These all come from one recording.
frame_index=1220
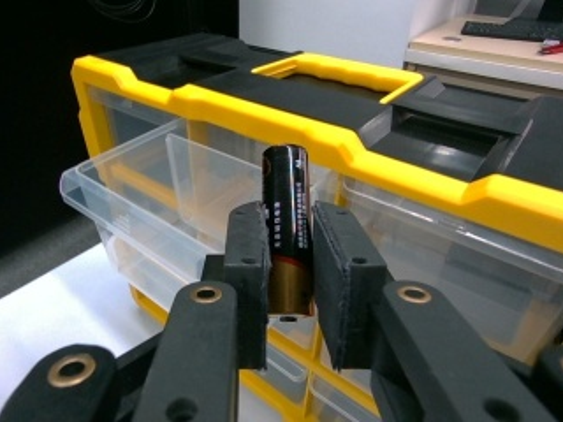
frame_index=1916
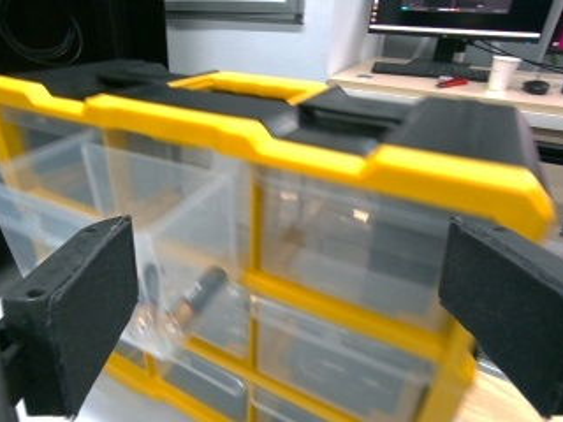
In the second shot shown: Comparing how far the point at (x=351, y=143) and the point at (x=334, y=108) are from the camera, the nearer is the point at (x=351, y=143).
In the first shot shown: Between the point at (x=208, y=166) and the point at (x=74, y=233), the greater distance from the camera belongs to the point at (x=74, y=233).
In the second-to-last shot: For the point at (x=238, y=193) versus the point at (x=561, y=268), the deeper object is the point at (x=238, y=193).
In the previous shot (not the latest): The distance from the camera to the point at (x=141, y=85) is 28cm.
